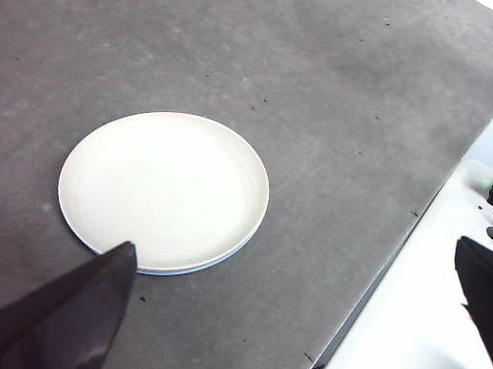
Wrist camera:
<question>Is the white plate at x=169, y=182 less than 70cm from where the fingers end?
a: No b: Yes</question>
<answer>b</answer>
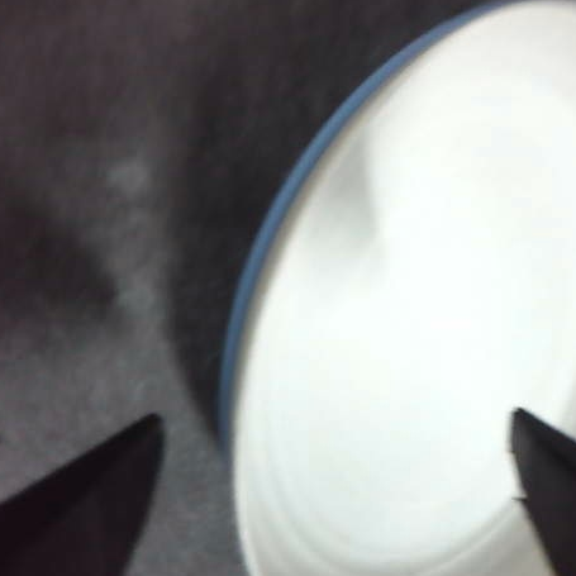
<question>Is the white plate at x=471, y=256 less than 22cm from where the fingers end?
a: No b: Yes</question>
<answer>b</answer>
